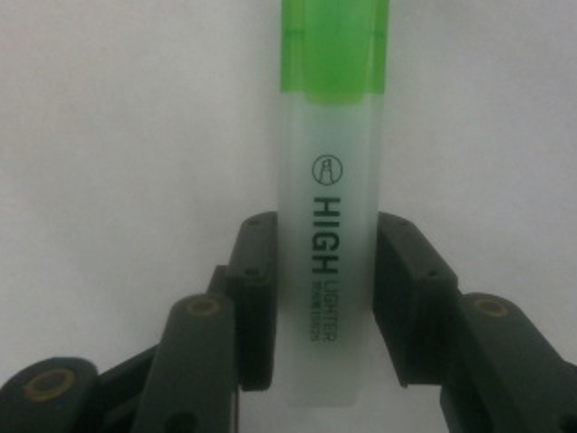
Q1. What's the range from the camera to the highlighter at 332,181? (in cm)
A1. From where the picture was taken, the highlighter at 332,181 is about 8.5 centimetres away.

Q2. Work out how far point 485,177 is from the highlighter at 332,181. (in cm)
A2. Between point 485,177 and the highlighter at 332,181, the distance is 6.4 centimetres.

Q3. I want to know how far point 17,267 is from the camera. (in cm)
A3. The range from the camera to point 17,267 is 13.4 centimetres.

Q4. What's the camera depth reading for point 256,105? (in cm)
A4. Point 256,105 appears at a camera distance of 12.5 centimetres.

Q5. Estimate the real-world distance between point 451,154 and point 559,177. (in cm)
A5. As the crow flies, point 451,154 to point 559,177 is 3.4 centimetres.

Q6. what is distance of point 100,193 to the camera
(in cm)
A6. Point 100,193 has a depth from the camera of 13.0 centimetres.

